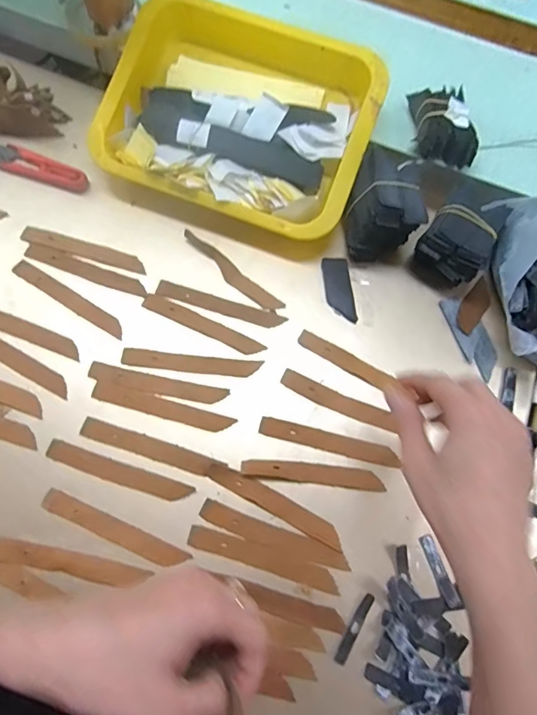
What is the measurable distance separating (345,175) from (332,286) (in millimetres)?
104

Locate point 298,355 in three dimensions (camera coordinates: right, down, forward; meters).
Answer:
(0.028, -0.002, 0.424)

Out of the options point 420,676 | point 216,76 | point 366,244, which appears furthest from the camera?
point 216,76

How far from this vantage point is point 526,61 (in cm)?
51.6

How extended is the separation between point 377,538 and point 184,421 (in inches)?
7.42

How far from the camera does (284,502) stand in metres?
0.380

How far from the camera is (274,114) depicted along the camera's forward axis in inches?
17.87

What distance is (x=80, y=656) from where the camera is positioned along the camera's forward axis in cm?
22.4

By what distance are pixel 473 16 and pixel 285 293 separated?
39.3cm

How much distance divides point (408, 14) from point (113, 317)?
475 mm

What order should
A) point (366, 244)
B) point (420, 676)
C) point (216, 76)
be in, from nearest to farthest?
point (420, 676), point (366, 244), point (216, 76)

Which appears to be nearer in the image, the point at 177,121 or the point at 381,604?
the point at 381,604

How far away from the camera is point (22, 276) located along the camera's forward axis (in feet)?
1.422

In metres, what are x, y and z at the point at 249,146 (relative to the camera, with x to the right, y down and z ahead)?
(-0.019, -0.211, 0.458)

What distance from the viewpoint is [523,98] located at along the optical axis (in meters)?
0.502

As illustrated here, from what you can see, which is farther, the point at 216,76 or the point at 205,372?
the point at 216,76

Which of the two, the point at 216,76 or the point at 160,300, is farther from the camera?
the point at 216,76

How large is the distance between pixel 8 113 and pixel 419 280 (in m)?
0.447

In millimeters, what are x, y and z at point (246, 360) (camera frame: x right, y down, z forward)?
(-20, 3, 420)

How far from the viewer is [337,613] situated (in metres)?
0.353

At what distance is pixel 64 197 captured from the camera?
18.22 inches

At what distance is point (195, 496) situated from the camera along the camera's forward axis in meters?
0.377

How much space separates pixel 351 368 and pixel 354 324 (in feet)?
0.146
